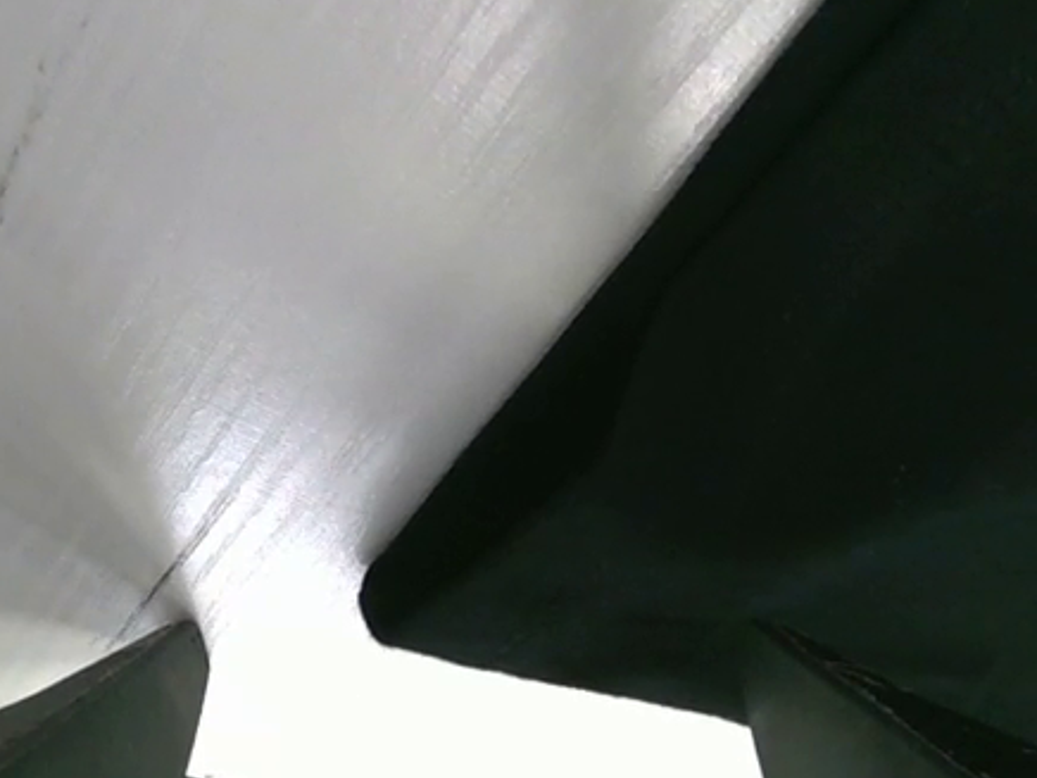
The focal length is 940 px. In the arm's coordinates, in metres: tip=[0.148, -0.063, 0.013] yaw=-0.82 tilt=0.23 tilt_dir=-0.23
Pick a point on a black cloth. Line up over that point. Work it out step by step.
Black cloth: pixel (890, 405)
Going straight down, the gripper lands at: (465, 617)
Error right in the image ≈ 0.063 m
Error up in the image ≈ 0.033 m
Image right, in the arm's axes = (cos(yaw), sin(yaw)) = (cos(-0.82), sin(-0.82)) = (0.682, -0.731)
Image up, in the arm's axes = (-sin(yaw), cos(yaw)) = (0.731, 0.682)
Move = error right × image right + error up × image up = 0.063 × (0.682, -0.731) + 0.033 × (0.731, 0.682) = (0.067, -0.024) m
New position = tip + move = (0.148, -0.063) + (0.067, -0.024) = (0.215, -0.087) m
Distance to move = √(0.067² + (-0.024)²) = 0.071 m
Lined up already (within 0.02 m)? 0.071 ≥ 0.02, so no
